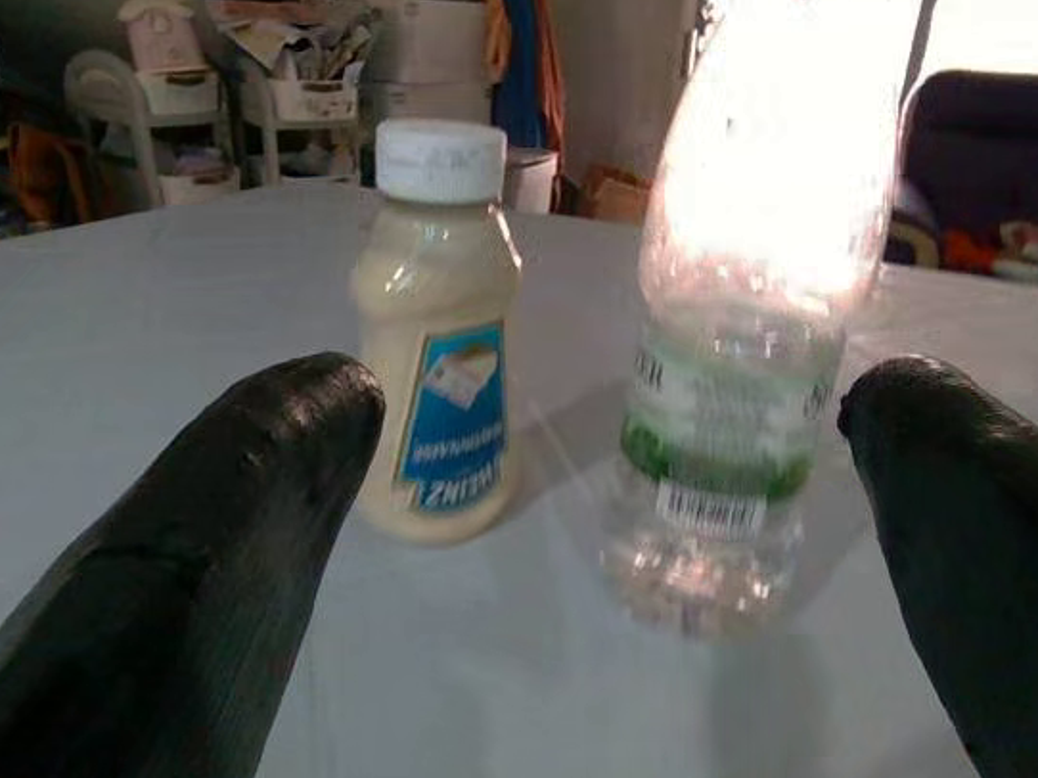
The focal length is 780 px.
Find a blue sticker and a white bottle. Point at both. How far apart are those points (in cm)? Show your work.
Blue sticker: at (454, 439), depth ≈ 25.3 cm
White bottle: at (437, 273), depth ≈ 22.9 cm
Difference in the image plane ≈ 5.2 cm
Depth difference = 25.3 - 22.9 = 2.4 cm
Straight-line distance = sqrt(difference in the image plane^2 + depth difference^2) = sqrt(5.2^2 + 2.4^2) = 5.7 cm
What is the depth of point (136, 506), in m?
0.064
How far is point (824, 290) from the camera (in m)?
0.199
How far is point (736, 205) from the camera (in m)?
0.199
